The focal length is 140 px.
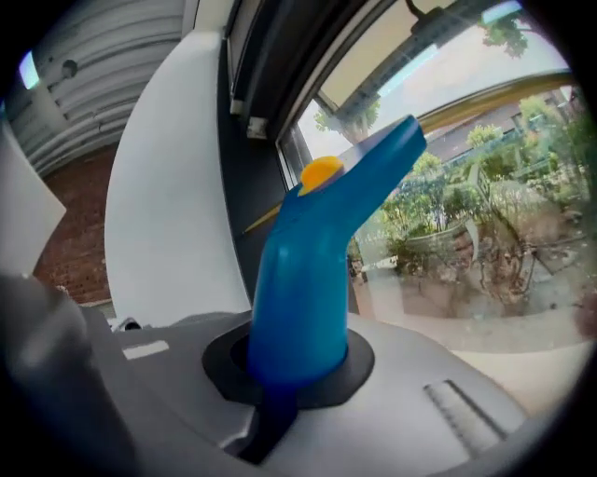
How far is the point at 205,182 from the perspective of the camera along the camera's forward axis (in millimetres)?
228

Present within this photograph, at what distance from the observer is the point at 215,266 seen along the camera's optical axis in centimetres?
21.4

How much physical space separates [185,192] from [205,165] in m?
0.069

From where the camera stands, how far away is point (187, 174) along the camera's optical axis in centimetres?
21.3

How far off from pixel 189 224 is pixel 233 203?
0.292ft

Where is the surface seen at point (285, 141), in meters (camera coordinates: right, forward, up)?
(-0.028, 0.263, 0.199)

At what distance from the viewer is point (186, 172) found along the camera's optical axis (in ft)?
0.698

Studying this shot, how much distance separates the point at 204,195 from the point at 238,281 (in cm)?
16.8

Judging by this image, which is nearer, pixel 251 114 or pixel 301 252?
pixel 301 252

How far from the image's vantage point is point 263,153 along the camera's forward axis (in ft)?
0.827

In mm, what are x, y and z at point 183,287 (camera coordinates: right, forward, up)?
(-188, 183, -83)

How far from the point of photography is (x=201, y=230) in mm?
214

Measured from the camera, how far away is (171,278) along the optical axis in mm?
177

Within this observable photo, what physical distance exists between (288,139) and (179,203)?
242 millimetres

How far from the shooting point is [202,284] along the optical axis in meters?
0.199

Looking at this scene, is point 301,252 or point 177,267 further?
point 177,267

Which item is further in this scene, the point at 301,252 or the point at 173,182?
the point at 173,182

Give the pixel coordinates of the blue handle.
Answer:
(312,279)
